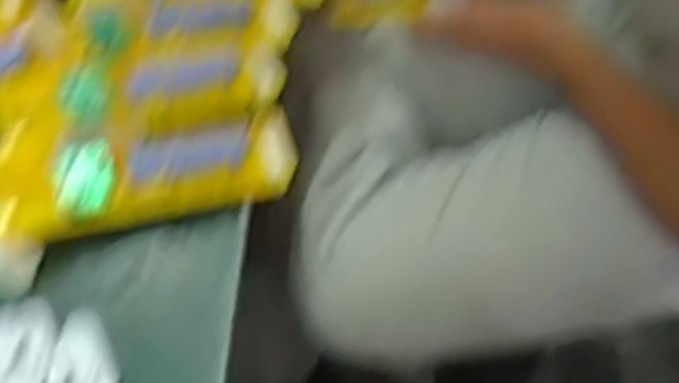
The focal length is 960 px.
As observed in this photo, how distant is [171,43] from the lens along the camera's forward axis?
22.77 inches

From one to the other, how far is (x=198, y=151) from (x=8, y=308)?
0.130 m

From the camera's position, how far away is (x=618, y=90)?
67.9 cm

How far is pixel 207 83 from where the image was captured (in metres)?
0.561

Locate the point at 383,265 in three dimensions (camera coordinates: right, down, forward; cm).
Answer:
(3.3, 5.5, 71.6)

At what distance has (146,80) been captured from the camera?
55.8 centimetres

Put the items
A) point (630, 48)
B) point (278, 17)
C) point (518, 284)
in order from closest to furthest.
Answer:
point (278, 17)
point (518, 284)
point (630, 48)

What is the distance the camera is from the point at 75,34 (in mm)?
581

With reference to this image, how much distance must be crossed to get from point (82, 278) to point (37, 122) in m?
0.091

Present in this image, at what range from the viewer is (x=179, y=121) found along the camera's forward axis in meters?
0.546

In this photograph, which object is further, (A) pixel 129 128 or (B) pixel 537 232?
(B) pixel 537 232

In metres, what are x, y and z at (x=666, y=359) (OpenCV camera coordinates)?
(0.441, 0.226, 1.281)

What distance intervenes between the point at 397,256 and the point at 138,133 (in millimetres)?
244

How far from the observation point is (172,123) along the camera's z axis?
21.41 inches

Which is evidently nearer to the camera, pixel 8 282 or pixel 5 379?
pixel 5 379

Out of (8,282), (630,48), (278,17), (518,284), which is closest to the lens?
(8,282)

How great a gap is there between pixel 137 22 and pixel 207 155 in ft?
0.349

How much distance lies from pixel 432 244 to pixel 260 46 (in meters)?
0.200

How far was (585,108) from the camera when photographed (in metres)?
0.698

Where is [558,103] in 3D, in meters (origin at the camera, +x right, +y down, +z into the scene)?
(0.164, -0.066, 0.719)

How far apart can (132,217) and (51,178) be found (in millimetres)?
48

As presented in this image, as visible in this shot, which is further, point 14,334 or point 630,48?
point 630,48

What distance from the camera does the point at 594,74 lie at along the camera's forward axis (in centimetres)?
67.0
